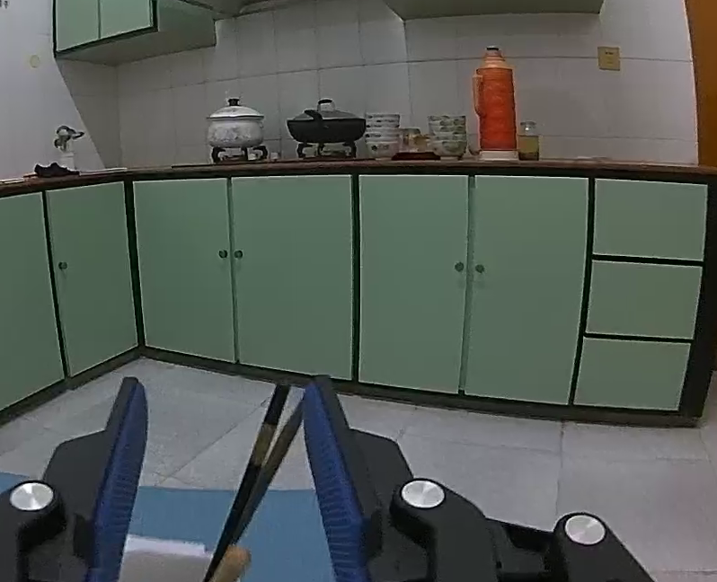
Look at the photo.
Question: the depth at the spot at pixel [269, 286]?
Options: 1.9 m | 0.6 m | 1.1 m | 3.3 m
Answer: 1.9 m

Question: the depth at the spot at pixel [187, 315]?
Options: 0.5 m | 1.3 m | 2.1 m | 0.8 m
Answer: 2.1 m

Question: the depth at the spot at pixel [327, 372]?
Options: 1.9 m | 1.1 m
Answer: 1.9 m

